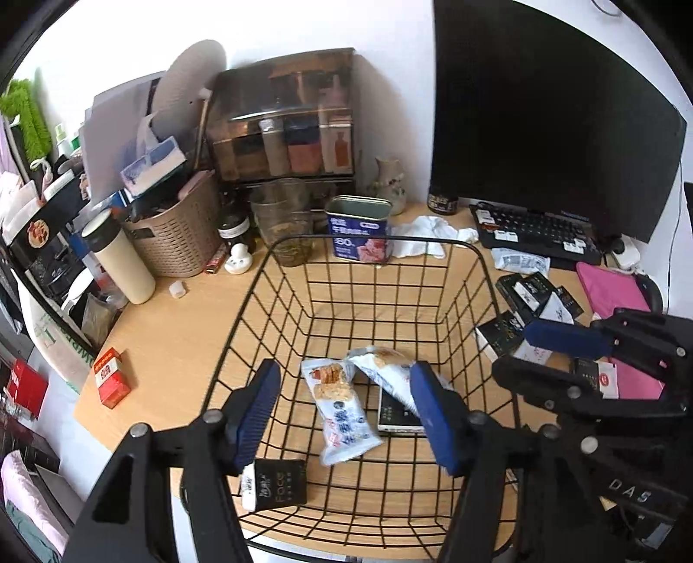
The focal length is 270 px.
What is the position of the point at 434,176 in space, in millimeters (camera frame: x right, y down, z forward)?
(130, -168, 336)

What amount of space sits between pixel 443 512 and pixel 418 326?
0.222 meters

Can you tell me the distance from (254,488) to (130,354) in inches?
12.78

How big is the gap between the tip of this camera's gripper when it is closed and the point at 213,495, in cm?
9.3

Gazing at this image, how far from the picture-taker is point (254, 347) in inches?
12.65

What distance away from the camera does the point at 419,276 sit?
0.380 m

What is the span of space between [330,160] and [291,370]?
0.293m

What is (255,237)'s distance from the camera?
18.03 inches

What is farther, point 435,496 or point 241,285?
point 241,285

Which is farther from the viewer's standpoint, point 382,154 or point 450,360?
point 382,154

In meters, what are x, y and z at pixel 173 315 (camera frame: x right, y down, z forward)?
(-0.273, 0.034, 0.367)

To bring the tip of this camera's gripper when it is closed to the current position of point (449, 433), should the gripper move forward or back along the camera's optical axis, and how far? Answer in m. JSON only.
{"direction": "back", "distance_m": 0.062}

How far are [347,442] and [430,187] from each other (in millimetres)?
343

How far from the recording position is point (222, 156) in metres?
0.361

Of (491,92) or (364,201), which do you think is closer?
(491,92)

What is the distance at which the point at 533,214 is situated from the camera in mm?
428

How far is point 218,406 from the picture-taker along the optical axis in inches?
10.50

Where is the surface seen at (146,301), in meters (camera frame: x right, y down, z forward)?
(-0.363, 0.013, 0.394)

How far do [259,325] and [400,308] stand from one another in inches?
7.44

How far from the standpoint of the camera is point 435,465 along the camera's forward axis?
8.30 inches

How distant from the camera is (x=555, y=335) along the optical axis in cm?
11.2

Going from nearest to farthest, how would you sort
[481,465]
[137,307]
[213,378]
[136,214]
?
[481,465]
[213,378]
[136,214]
[137,307]

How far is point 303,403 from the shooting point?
269 millimetres

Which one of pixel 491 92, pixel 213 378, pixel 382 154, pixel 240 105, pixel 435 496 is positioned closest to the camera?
pixel 213 378

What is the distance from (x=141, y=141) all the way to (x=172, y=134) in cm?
6.2

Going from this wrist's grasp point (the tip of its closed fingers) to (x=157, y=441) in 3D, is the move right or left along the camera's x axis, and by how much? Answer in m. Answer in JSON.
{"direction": "left", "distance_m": 0.059}

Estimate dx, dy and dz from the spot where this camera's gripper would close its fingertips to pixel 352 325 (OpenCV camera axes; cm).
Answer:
(1.2, 0.4, 20.3)
